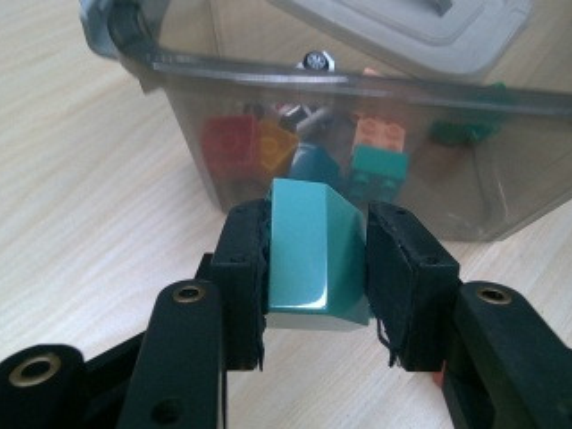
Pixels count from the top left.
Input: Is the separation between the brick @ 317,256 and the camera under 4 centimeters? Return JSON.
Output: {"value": false}
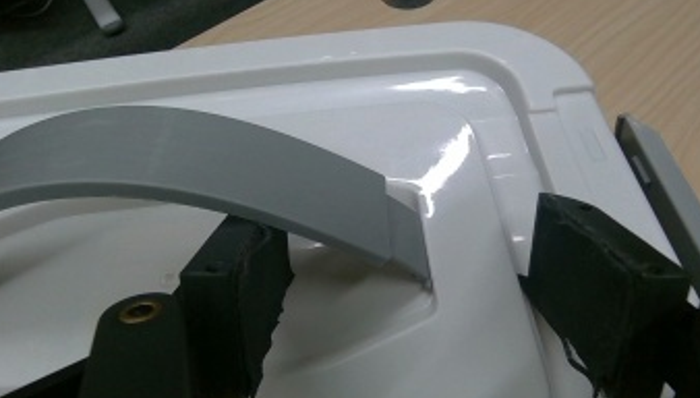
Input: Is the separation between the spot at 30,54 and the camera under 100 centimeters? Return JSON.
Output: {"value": false}
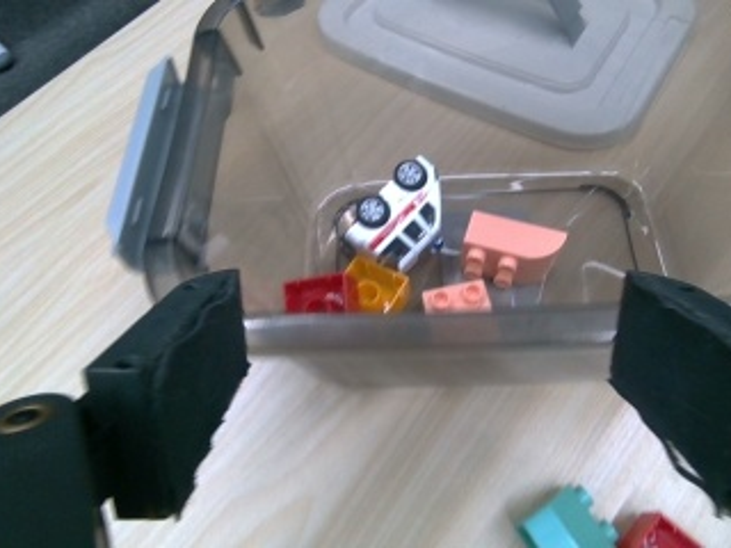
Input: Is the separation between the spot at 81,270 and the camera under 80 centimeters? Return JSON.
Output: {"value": true}
